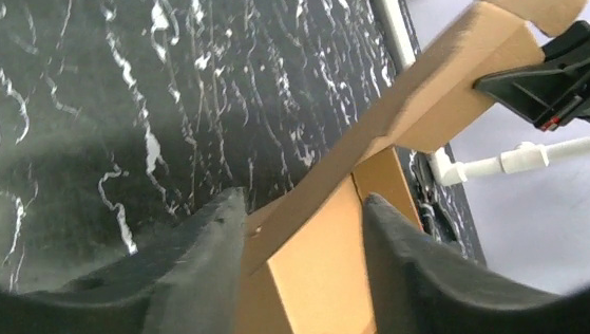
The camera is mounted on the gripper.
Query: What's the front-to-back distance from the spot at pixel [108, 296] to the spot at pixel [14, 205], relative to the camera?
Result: Around 17.4 cm deeper.
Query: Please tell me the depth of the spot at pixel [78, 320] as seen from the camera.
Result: 4.7 cm.
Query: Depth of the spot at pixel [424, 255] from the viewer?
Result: Around 9.0 cm.
